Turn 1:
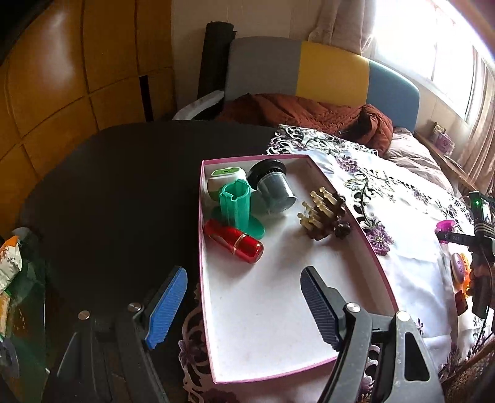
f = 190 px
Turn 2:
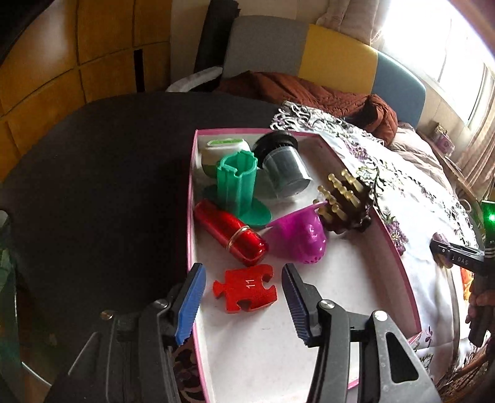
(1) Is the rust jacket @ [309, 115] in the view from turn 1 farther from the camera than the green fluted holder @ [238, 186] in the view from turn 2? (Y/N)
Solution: Y
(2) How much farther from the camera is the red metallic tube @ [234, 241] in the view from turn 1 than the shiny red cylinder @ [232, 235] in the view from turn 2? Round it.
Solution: 5 centimetres
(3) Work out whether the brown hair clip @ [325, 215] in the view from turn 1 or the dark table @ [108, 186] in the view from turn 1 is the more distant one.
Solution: the dark table
